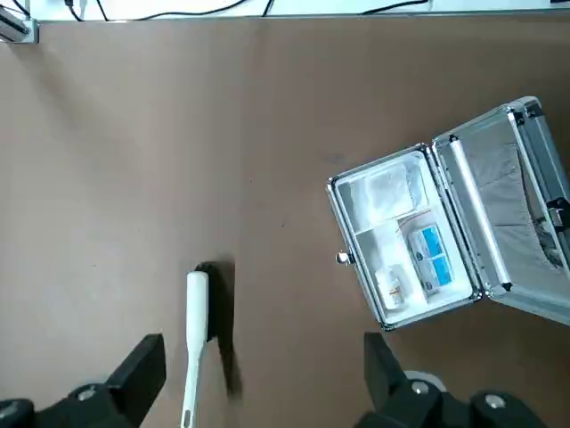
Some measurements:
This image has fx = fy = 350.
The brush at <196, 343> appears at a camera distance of 604 millimeters.
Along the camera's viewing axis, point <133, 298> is 668 millimeters out.
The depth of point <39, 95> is 669 millimeters.
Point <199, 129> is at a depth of 648 millimeters.
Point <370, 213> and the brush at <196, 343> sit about 374 millimeters from each other.
